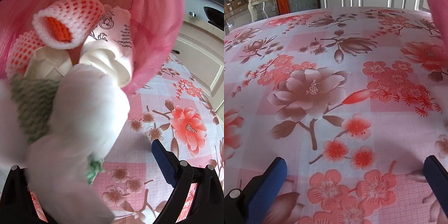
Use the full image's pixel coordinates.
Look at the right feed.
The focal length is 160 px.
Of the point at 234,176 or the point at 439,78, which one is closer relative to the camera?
the point at 234,176

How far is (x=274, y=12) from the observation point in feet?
8.210

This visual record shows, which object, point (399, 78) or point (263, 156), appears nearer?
point (263, 156)

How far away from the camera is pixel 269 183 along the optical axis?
89 millimetres

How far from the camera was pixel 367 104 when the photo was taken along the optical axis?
147 millimetres

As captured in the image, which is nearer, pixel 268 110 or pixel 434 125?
pixel 434 125

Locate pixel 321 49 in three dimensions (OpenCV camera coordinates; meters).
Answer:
(-0.021, -0.085, 0.213)

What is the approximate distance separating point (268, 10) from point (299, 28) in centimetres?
303.8

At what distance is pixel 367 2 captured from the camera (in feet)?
2.612

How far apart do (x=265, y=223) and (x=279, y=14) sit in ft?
4.629

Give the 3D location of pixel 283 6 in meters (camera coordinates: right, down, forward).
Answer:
(-0.443, -0.832, 1.064)

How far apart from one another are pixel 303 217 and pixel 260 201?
3.6 cm

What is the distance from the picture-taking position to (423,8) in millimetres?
556

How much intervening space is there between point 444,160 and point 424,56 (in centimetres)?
14.4

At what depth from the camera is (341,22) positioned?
269 mm

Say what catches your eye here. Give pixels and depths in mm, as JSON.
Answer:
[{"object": "tablecloth", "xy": [329, 71], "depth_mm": 181}]

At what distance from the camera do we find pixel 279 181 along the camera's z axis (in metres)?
0.102

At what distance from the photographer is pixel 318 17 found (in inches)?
11.73
